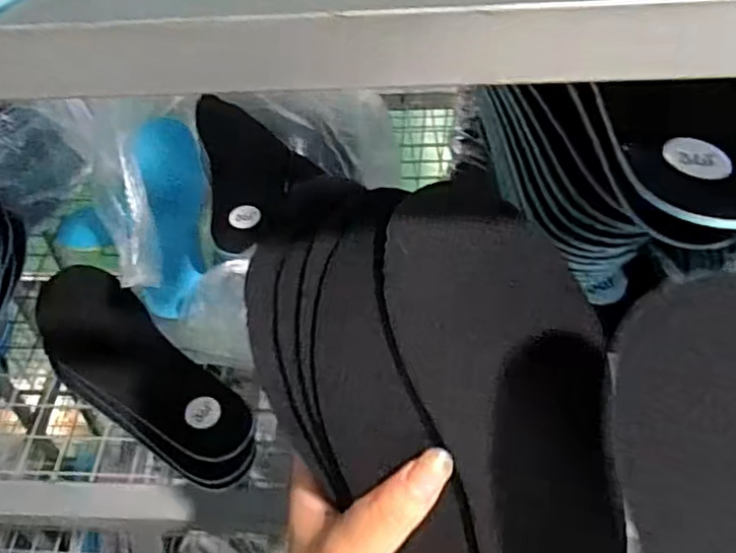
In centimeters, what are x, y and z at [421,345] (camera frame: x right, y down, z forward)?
(2.1, 2.7, 26.5)

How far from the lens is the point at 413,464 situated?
0.851 ft

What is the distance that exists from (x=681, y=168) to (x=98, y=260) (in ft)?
1.68

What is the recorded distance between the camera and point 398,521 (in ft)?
0.83

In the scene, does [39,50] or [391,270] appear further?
[391,270]

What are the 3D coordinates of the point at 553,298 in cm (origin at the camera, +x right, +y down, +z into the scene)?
(7.3, 0.8, 26.5)

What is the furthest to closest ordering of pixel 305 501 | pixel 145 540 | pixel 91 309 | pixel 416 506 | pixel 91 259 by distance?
pixel 145 540 > pixel 91 259 > pixel 91 309 > pixel 305 501 > pixel 416 506

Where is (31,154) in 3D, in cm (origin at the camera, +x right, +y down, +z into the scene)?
(-32.5, -11.8, 56.5)

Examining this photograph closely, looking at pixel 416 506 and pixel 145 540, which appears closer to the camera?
pixel 416 506

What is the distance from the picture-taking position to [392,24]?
286 millimetres

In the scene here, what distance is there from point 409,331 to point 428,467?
53 millimetres

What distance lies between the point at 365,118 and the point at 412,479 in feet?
0.93

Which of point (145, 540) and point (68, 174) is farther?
point (145, 540)

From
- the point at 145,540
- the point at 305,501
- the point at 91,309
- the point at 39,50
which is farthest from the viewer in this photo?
the point at 145,540

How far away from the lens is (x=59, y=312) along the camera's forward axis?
1.730 feet

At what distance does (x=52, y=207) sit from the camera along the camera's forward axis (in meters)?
0.63

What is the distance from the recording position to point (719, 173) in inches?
11.48

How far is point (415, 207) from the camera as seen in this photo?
269mm

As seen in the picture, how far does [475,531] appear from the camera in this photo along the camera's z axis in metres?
0.27

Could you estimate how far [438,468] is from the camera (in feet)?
0.85

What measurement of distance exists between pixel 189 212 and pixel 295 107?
0.764 feet

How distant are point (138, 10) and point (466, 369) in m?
0.19

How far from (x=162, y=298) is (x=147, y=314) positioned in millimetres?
20
